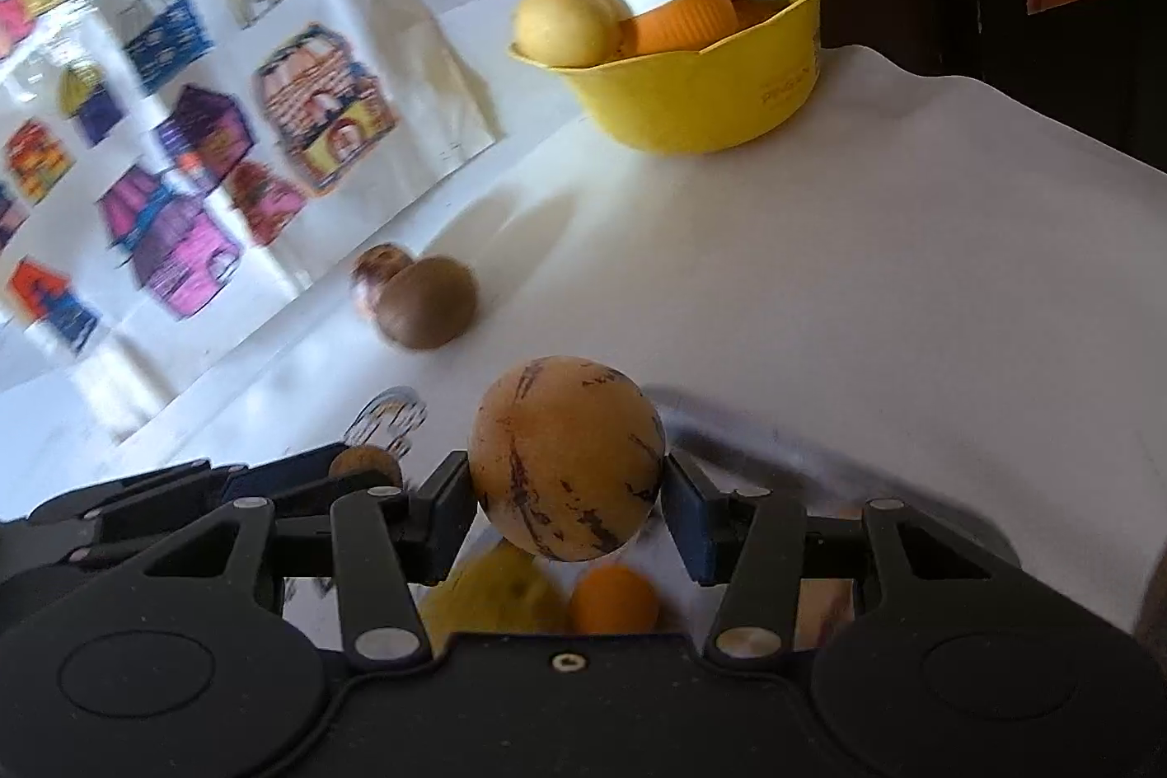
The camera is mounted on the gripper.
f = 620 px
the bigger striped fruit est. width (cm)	4.1
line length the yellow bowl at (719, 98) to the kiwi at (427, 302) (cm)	20.4
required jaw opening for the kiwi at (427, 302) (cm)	6.4
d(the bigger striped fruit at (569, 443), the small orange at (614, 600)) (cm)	10.8
